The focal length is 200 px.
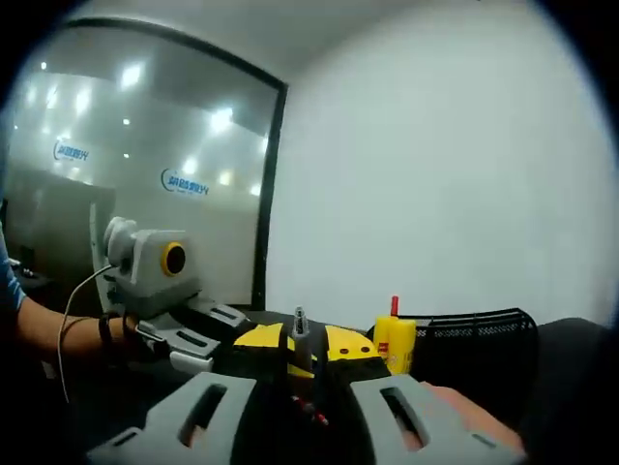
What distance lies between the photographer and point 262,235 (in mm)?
1003

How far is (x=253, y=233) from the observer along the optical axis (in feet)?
3.277

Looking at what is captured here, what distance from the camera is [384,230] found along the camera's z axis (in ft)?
1.931

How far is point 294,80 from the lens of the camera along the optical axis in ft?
3.985

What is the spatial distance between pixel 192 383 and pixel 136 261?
106mm

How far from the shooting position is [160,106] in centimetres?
66.3

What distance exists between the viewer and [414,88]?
560 millimetres

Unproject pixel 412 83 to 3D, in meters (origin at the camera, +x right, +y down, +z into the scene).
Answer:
(0.409, -0.577, 0.566)

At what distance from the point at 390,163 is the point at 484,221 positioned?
0.353 m

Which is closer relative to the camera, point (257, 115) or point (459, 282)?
point (459, 282)

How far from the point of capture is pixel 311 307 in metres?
0.727

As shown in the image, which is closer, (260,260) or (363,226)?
(363,226)

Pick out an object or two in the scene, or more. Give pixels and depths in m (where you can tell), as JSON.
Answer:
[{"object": "cable", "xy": [60, 332]}, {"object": "red pen", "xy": [394, 306], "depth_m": 0.239}, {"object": "black mesh holder", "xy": [474, 335]}]

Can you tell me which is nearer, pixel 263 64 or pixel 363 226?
pixel 363 226

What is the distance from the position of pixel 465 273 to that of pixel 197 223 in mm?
970

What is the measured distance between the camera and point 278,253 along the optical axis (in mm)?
926

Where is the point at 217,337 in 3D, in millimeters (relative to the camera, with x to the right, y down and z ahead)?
(-75, 87, 141)

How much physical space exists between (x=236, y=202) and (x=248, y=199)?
0.237ft
